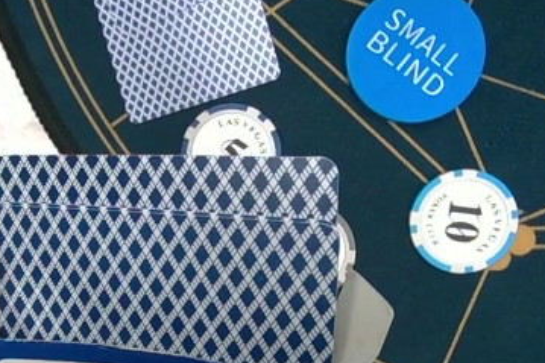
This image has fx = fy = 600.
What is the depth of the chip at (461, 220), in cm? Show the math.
Physical size ≈ 4.0 cm
Edge pixels: (410, 220), (518, 220)
Apparent size = 518 − 410 = 108 px
Depth = focal length × physical size / apparent size = 600 × 4.0 / 108 = 22.2 cm
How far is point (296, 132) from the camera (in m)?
0.235
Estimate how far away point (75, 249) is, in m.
0.104
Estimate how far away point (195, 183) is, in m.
0.098
